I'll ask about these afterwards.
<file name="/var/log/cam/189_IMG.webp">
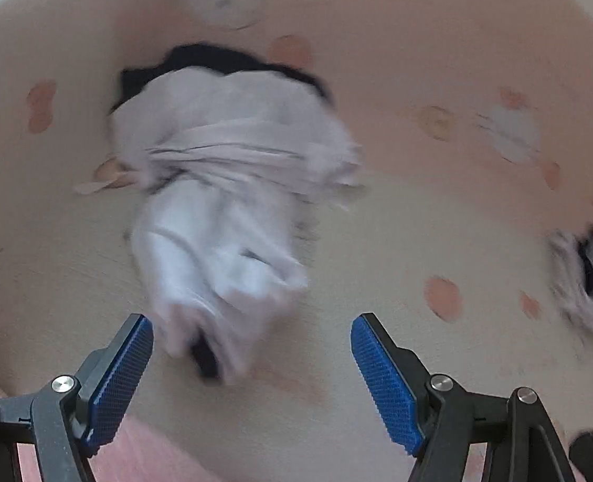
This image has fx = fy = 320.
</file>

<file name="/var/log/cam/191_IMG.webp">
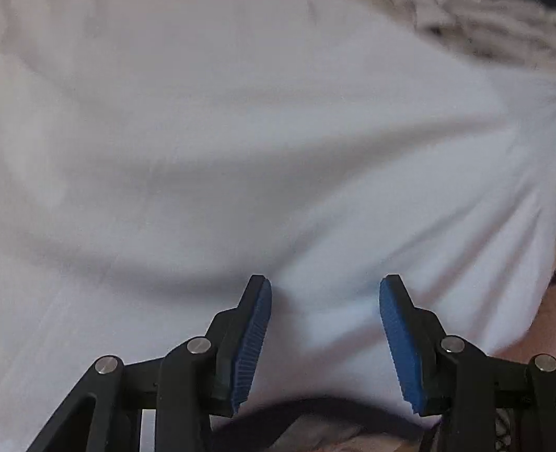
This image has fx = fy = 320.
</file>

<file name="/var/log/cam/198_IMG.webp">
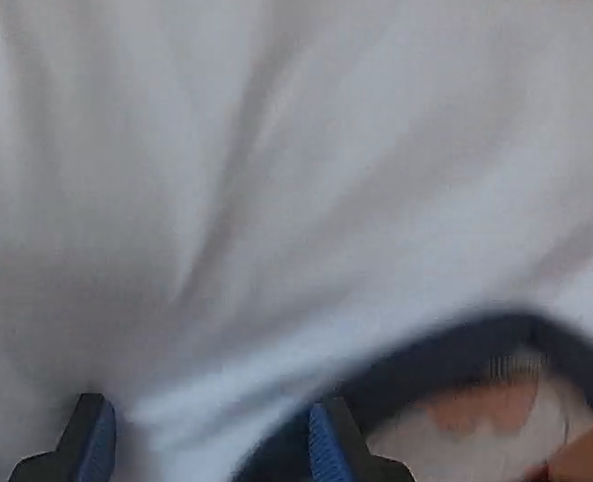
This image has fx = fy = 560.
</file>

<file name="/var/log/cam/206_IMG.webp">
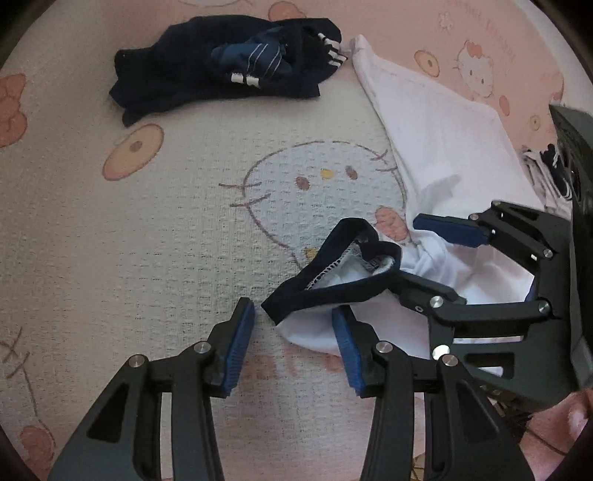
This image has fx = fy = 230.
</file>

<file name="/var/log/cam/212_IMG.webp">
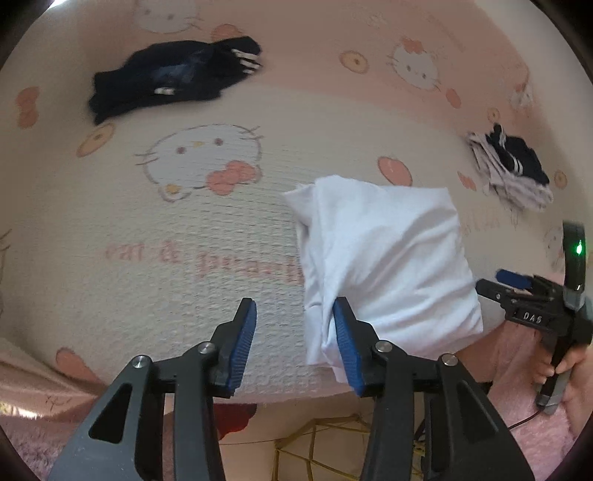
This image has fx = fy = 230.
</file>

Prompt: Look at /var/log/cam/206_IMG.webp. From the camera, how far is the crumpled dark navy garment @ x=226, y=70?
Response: 17.0 cm

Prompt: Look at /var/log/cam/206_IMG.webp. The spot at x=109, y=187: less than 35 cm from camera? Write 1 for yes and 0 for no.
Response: 1

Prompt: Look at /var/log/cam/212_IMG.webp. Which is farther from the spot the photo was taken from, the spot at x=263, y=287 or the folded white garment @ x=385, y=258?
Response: The spot at x=263, y=287

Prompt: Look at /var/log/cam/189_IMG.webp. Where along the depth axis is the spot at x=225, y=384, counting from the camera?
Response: 27.1 cm

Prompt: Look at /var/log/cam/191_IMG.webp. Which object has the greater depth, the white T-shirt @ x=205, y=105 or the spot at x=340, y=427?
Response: The white T-shirt @ x=205, y=105

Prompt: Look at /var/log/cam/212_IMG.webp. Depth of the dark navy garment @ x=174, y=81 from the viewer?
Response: 21.1 cm

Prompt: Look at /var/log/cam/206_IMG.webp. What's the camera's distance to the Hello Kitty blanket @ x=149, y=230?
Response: 15.1 cm

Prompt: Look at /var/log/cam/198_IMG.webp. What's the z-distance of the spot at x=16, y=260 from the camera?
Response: 12.0 cm

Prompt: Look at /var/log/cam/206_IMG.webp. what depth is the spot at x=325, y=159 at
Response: 19.0 cm

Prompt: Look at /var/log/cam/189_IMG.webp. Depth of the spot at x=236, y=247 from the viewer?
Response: 27.0 cm

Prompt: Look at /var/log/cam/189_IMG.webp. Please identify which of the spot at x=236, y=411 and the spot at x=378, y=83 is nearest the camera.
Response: The spot at x=236, y=411

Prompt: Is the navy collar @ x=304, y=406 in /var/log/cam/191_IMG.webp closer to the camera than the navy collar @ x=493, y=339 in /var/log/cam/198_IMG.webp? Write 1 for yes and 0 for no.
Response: 1

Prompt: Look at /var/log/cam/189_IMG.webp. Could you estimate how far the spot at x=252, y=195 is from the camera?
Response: 32.3 cm

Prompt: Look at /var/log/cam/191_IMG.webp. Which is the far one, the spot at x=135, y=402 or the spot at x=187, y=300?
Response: The spot at x=187, y=300

